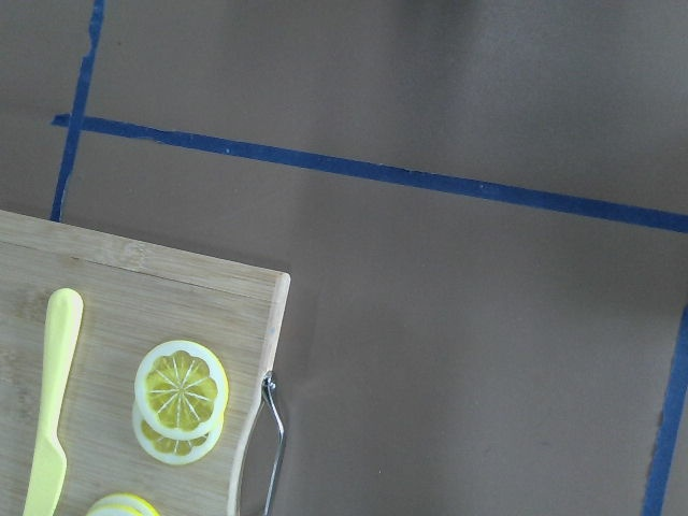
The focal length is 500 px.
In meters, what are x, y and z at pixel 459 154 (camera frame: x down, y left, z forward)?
(-0.062, -0.069, 0.300)

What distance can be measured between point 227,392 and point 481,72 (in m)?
0.245

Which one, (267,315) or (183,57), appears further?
(183,57)

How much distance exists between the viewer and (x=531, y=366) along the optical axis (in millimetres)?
291

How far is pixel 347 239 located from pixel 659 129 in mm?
190

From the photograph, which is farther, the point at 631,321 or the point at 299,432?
the point at 299,432

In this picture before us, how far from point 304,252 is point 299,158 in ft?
0.196

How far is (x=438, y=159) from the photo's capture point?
0.302 metres

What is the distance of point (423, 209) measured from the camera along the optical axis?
30.3cm

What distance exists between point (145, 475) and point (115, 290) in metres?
0.117

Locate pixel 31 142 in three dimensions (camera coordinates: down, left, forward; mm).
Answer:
(-80, 220, 348)

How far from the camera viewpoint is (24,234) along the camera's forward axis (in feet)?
1.078

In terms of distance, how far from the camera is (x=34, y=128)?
0.348 metres

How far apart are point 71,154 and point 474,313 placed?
0.290m

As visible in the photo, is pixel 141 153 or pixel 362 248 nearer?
pixel 362 248

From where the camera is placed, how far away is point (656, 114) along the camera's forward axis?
282mm

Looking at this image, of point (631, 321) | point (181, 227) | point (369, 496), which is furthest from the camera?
point (181, 227)

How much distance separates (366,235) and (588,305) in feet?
0.445

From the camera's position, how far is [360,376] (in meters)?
0.306

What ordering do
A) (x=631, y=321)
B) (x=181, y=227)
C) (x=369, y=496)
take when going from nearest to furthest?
1. (x=631, y=321)
2. (x=369, y=496)
3. (x=181, y=227)

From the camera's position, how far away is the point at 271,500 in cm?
31.2

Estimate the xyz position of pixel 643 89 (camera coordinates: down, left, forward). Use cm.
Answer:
(-9.6, -17.1, 28.4)

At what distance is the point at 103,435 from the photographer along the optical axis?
0.313m
